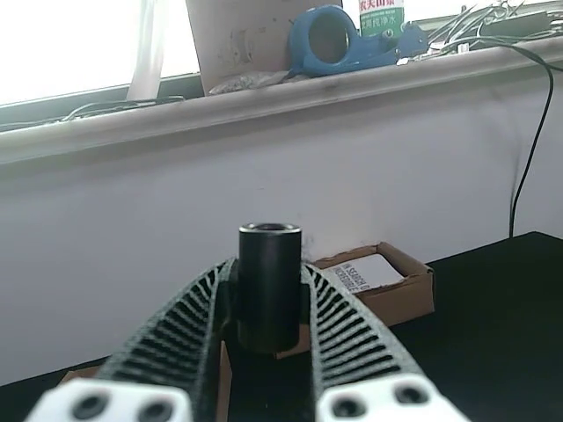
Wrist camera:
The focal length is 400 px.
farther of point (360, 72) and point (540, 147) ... Point (540, 147).
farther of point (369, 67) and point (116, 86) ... Point (116, 86).
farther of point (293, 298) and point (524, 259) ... Point (524, 259).
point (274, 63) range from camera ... 47cm.
